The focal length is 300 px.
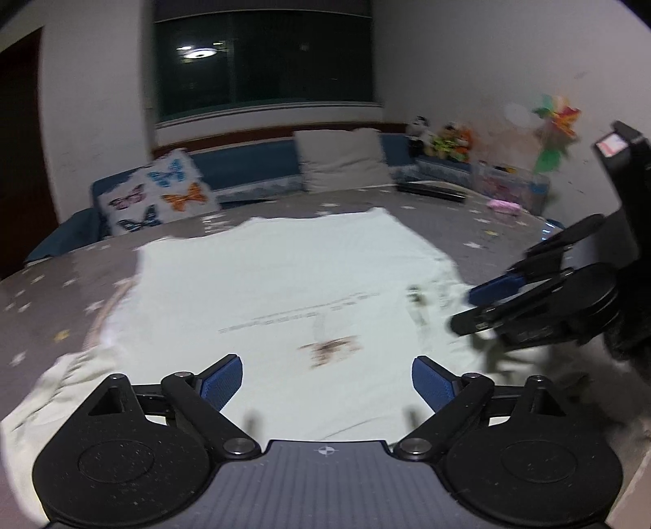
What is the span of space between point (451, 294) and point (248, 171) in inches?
69.80

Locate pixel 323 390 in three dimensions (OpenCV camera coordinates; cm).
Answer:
(-0.3, 7.2, 19.6)

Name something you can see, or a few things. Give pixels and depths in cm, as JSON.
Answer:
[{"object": "pinwheel", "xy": [555, 130], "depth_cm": 102.9}]

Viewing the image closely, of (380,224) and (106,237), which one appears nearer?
(380,224)

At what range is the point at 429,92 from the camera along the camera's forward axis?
76.61 inches

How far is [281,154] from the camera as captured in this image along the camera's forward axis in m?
1.802

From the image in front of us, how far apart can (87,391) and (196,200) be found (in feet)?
4.911

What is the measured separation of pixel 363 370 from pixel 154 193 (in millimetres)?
1596

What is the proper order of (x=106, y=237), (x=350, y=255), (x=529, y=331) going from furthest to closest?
(x=106, y=237) → (x=350, y=255) → (x=529, y=331)

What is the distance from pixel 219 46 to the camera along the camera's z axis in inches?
75.09

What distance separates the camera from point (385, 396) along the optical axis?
188mm

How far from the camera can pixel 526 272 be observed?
0.200m

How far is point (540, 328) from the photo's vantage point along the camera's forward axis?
142mm

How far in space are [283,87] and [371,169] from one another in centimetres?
133.5

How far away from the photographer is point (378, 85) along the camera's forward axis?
250.5 centimetres

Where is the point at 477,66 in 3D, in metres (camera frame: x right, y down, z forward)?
(0.990, -1.447, 1.426)

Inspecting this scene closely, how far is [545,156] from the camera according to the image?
113.1 centimetres

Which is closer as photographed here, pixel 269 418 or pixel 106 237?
pixel 269 418
